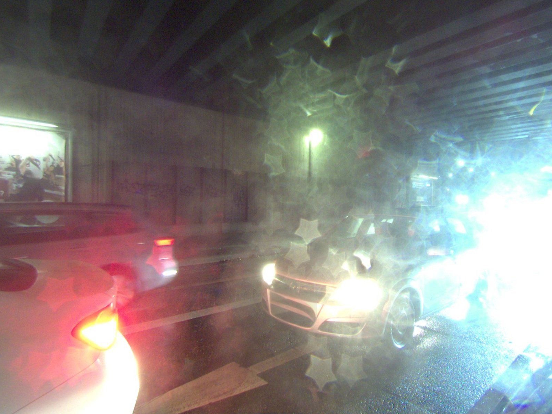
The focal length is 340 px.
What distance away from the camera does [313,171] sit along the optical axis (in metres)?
16.9

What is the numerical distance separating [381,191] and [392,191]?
1373 mm

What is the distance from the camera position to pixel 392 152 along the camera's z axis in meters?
22.2

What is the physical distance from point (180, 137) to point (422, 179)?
19.0 m

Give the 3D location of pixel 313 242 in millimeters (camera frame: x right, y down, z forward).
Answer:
(524, 466, 4728)

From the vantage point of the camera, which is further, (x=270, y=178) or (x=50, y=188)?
(x=270, y=178)

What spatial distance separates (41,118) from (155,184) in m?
3.58

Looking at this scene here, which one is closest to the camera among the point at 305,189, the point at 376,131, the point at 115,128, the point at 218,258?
the point at 218,258

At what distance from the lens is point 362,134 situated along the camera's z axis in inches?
779

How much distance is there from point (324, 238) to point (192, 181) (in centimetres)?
833

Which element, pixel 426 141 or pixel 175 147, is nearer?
pixel 175 147

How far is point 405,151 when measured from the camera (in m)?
25.8

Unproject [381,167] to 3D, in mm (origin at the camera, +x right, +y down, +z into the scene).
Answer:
(6540, -2354, 21326)

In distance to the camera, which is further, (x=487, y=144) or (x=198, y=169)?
(x=487, y=144)

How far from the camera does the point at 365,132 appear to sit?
19055mm

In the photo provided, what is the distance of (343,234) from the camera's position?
5.55 meters

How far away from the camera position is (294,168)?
15.9m

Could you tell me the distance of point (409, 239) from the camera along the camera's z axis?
4.32 m

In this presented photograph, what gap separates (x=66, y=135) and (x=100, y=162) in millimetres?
1149

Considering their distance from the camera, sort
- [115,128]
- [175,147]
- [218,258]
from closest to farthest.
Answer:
[218,258] < [115,128] < [175,147]

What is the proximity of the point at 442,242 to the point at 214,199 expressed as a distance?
9.96 meters

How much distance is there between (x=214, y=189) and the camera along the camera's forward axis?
12994 millimetres

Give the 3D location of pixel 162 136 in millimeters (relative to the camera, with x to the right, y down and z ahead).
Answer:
(-3847, -2284, 11480)
